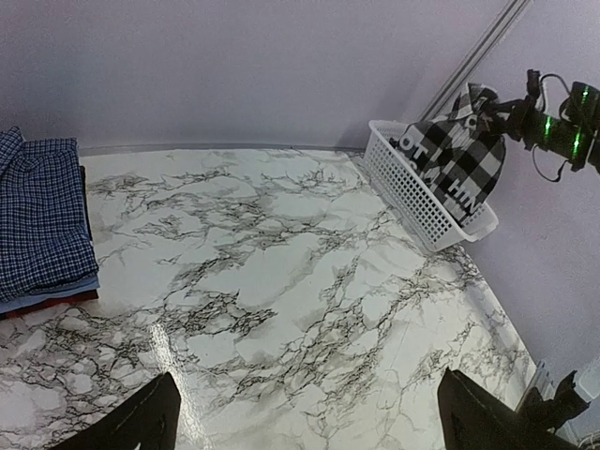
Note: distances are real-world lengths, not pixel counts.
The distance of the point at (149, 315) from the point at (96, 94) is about 13 inches.
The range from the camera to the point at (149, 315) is 13 inches.
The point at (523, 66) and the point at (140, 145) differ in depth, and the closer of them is the point at (140, 145).
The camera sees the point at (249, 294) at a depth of 16 inches.
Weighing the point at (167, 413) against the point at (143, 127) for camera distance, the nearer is the point at (167, 413).
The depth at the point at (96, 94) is 14 inches.
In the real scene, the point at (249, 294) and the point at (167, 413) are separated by 13 inches, point to point.
